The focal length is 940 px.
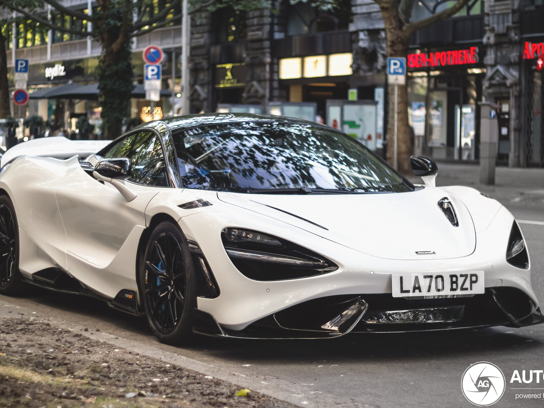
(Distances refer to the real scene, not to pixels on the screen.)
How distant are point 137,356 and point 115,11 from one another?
24456mm

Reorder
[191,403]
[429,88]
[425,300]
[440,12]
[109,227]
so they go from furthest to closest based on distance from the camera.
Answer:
1. [429,88]
2. [440,12]
3. [109,227]
4. [425,300]
5. [191,403]

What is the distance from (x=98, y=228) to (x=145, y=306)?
2.53 ft

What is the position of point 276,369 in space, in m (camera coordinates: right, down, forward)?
(0.02, 0.81, 4.61)

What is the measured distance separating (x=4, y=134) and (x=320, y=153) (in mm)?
26738

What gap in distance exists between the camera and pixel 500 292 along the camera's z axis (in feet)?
16.0

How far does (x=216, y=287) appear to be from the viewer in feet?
15.3

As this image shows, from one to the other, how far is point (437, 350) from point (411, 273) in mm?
689

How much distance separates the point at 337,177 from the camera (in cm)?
554

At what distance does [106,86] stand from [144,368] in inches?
999

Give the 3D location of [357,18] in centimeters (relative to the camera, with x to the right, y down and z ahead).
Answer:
(298, -647, 3279)

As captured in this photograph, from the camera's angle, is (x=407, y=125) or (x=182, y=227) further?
(x=407, y=125)

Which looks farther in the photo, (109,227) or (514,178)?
(514,178)

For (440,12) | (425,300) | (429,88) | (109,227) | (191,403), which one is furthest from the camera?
(429,88)

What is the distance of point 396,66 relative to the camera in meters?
20.1

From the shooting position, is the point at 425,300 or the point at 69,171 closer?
the point at 425,300

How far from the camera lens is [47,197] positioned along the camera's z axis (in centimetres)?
637

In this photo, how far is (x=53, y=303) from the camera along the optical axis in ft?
21.5

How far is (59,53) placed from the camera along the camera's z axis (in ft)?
183

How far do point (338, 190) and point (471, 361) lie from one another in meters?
1.25

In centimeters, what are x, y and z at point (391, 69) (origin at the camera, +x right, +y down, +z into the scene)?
(256, -288, 2006)

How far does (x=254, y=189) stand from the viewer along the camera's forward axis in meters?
5.19

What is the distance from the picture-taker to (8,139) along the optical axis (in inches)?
1192
